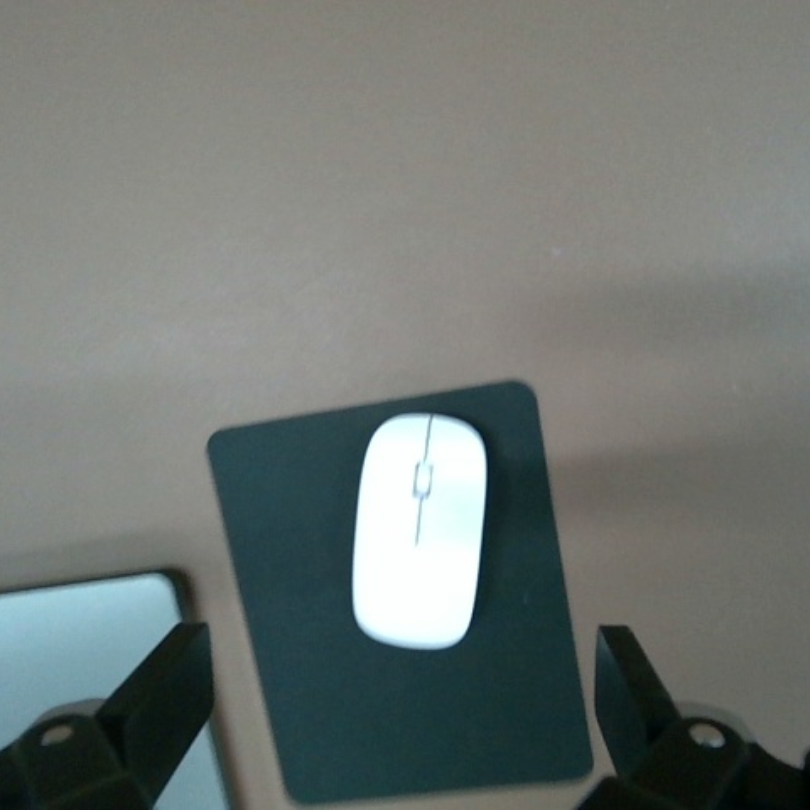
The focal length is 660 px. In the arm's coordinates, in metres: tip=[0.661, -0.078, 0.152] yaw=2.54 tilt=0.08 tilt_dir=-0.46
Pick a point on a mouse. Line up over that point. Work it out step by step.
Mouse: at (422, 498)
Spot straight below the gripper: (444, 519)
Error right in the image ≈ -0.010 m
Error up in the image ≈ 0.010 m
Image right, in the arm's axes = (cos(yaw), sin(yaw)) = (cos(2.54), sin(2.54)) = (-0.824, 0.566)
Image up, in the arm's axes = (-sin(yaw), cos(yaw)) = (-0.566, -0.824)
Move = error right × image right + error up × image up = -0.010 × (-0.824, 0.566) + 0.010 × (-0.566, -0.824) = (0.003, -0.014) m
New position = tip + move = (0.661, -0.078) + (0.003, -0.014) = (0.664, -0.092) m
Length of the move = √(0.003² + (-0.014)²) = 0.014 m
Already lined up (within 0.02 m)? 0.014 < 0.02, so yes
